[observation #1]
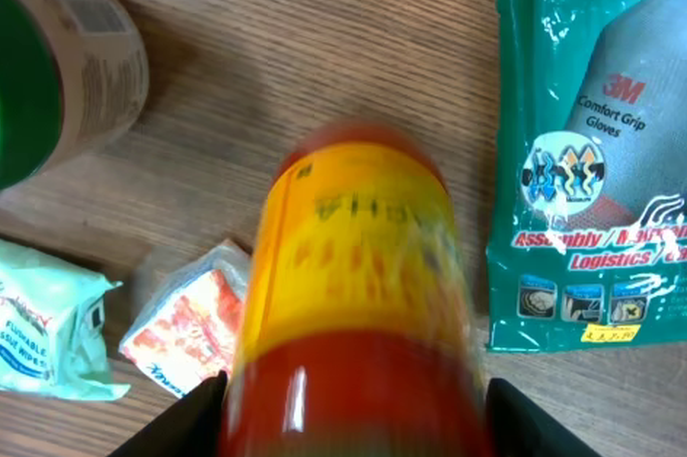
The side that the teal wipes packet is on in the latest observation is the left.
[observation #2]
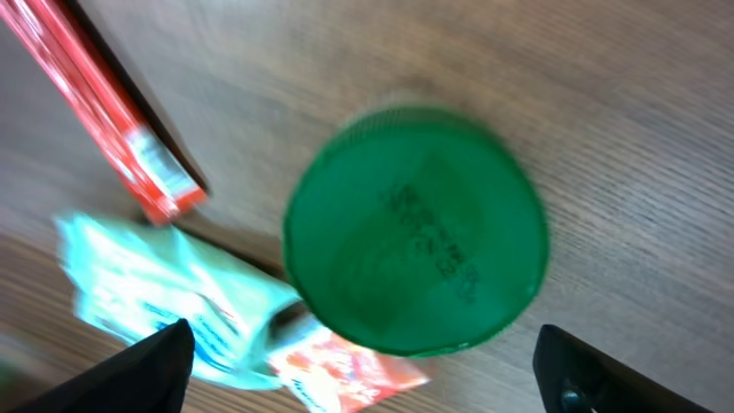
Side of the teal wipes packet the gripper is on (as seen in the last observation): right
